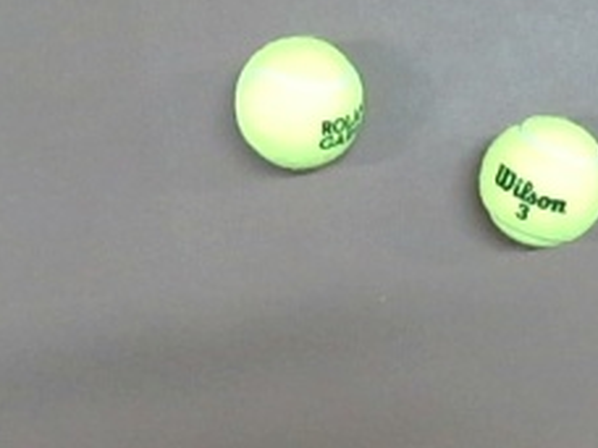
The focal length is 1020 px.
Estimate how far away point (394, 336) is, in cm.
59.4
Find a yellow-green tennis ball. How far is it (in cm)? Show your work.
Location: (297, 85)
Opposite edges: (300, 37), (300, 168)
Size in pixels = 168 - 37 = 131 px
True size ≈ 6.5 cm
Distance = focal length × true size / size in pixels = 1020 × 6.5 / 131 = 50.6 cm
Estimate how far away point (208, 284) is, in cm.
58.7
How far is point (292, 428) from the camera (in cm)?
60.4
